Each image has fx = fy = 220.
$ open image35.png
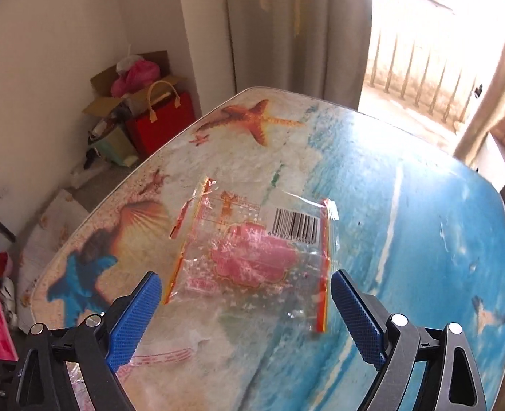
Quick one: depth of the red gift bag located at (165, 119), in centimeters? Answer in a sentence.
The red gift bag located at (165, 119) has a depth from the camera of 96.0 cm.

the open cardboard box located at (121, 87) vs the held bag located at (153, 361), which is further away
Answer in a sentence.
As for the open cardboard box located at (121, 87) and the held bag located at (153, 361), the farther away is the open cardboard box.

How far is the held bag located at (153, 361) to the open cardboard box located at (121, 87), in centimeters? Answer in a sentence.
The actual distance between the held bag located at (153, 361) and the open cardboard box located at (121, 87) is close to 120.9 cm.

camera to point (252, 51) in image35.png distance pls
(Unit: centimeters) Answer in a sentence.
From where the picture was taken, point (252, 51) in image35.png is about 96.0 cm away.

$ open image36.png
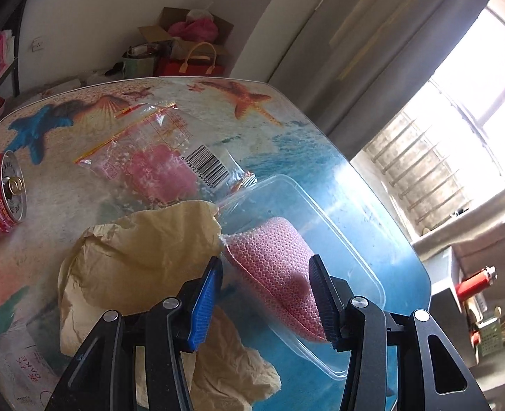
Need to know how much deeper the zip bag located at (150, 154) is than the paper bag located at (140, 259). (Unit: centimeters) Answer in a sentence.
Subtracting the depth of the paper bag located at (140, 259) from that of the zip bag located at (150, 154) gives 6.1 cm.

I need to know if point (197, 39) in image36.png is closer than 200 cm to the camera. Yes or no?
Yes.

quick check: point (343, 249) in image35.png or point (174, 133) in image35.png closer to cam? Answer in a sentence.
Looking at point (343, 249) in image35.png and point (174, 133) in image35.png, the camera sits closer to point (343, 249) in image35.png.

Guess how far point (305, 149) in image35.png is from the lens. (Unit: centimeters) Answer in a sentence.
Relative to the camera, point (305, 149) in image35.png sits at a depth of 30.2 cm.

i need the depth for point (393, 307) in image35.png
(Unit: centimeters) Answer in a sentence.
Along the camera's viewing axis, point (393, 307) in image35.png is 16.4 cm out.

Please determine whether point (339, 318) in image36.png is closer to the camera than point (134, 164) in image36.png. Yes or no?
Yes.

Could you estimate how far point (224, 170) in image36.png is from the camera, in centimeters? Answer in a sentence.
Along the camera's viewing axis, point (224, 170) in image36.png is 19.0 cm out.

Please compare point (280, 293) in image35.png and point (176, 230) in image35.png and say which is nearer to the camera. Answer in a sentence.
Of point (280, 293) in image35.png and point (176, 230) in image35.png, the shallower in depth is point (280, 293) in image35.png.

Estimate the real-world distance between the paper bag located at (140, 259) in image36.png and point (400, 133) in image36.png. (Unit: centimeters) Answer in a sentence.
The real-world distance between the paper bag located at (140, 259) in image36.png and point (400, 133) in image36.png is approximately 214.6 cm.

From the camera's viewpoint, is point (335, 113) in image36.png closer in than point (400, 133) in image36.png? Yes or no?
Yes.

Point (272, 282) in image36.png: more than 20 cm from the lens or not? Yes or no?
No.

